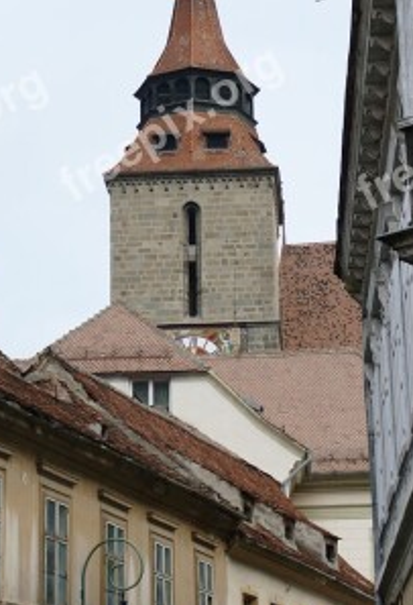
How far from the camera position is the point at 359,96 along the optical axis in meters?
16.8

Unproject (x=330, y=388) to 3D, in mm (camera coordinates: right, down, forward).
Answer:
(4165, 2860, 56917)

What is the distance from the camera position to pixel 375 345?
23.8 m

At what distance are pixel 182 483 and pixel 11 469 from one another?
584cm

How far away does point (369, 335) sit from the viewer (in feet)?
80.8

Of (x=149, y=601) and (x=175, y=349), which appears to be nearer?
(x=149, y=601)

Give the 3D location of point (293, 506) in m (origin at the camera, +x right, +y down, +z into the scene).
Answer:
(2.23, 5.16, 43.33)

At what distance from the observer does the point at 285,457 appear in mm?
46626

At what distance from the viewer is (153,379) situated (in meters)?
49.2

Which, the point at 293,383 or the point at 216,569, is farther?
the point at 293,383

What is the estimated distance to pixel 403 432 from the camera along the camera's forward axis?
19569 millimetres

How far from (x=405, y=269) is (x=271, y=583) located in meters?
17.9

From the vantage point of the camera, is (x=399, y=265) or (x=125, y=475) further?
(x=125, y=475)

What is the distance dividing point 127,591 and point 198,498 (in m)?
3.38

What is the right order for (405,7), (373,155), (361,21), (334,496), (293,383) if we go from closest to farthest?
(405,7)
(361,21)
(373,155)
(334,496)
(293,383)

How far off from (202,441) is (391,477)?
1740 centimetres

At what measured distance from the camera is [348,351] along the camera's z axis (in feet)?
196

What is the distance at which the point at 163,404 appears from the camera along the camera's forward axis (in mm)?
49059

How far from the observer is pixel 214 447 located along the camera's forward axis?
4034cm

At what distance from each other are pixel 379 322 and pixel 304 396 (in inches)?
1352

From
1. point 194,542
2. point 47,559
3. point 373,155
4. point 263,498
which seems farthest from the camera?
point 263,498

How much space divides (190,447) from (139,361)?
14713 millimetres

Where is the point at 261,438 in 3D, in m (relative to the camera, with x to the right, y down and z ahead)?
(1.51, 3.74, 46.70)
